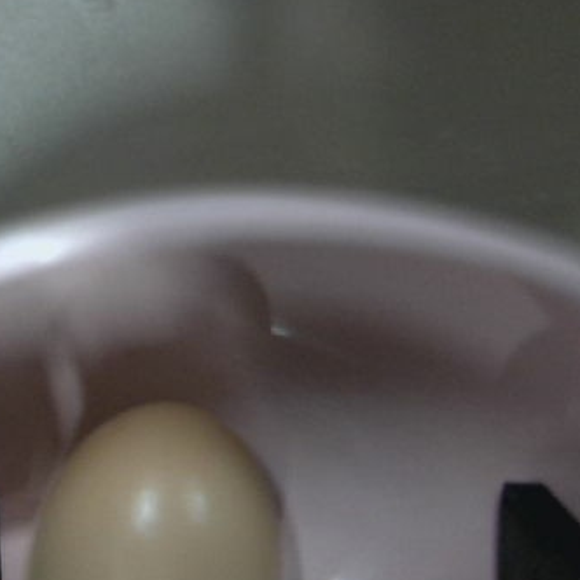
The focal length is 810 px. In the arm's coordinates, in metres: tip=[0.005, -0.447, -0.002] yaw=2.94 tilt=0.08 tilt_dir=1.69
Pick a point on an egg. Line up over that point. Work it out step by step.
Egg: at (156, 519)
Going straight down, the gripper lands at: (240, 508)
Error right in the picture ≈ -0.016 m
Error up in the picture ≈ 0.014 m
Picture right, in the arm's axes = (cos(yaw), sin(yaw)) = (cos(2.94), sin(2.94)) = (-0.980, 0.200)
Picture up, in the arm's axes = (-sin(yaw), cos(yaw)) = (-0.200, -0.980)
Move = error right × picture right + error up × picture up = -0.016 × (-0.980, 0.200) + 0.014 × (-0.200, -0.980) = (0.013, -0.017) m
New position = tip + move = (0.005, -0.447) + (0.013, -0.017) = (0.018, -0.464) m
Length of the move = √(0.013² + (-0.017)²) = 0.021 m
Lined up before the move (within 0.02 m)? 0.021 ≥ 0.02, so no
